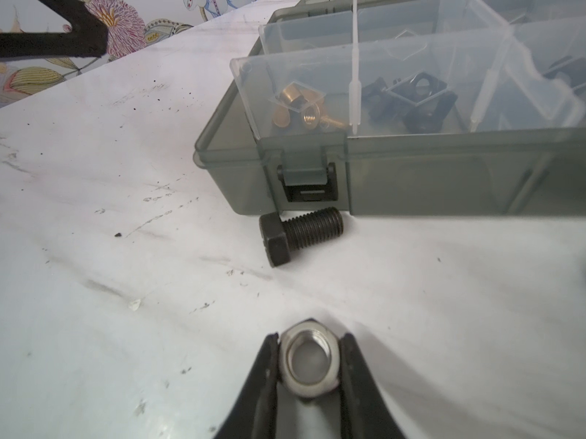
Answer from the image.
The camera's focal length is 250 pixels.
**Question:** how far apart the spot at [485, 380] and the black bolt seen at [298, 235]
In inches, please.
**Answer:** 3.4 in

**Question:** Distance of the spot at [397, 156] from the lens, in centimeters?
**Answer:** 9.7 cm

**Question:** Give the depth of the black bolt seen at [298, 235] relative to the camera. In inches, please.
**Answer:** 4.7 in

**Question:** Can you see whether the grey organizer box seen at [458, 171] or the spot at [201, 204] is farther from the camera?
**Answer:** the spot at [201, 204]

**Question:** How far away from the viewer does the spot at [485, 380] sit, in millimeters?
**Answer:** 87 mm

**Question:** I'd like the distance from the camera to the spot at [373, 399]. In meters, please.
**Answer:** 0.064 m

